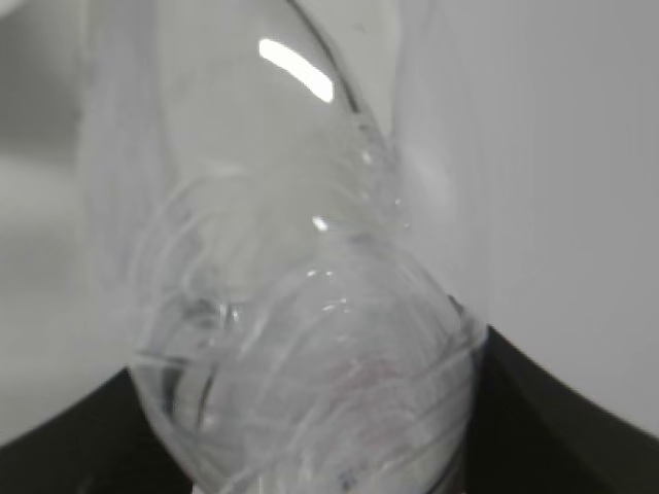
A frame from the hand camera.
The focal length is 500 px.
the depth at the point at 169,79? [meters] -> 0.232
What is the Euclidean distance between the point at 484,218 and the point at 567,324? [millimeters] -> 78
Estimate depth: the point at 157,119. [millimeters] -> 228
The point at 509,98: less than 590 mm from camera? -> Yes.
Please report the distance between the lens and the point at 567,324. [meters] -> 0.288
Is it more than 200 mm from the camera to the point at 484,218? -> Yes.
